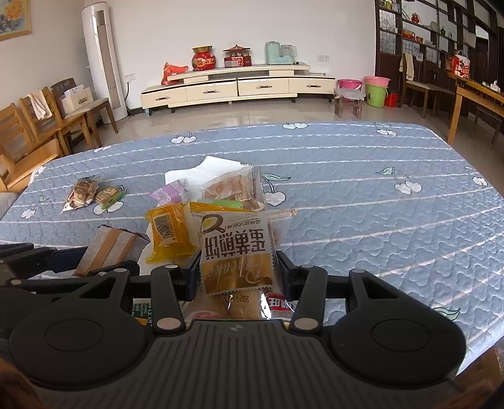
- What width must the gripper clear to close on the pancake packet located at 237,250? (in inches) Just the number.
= 1.4
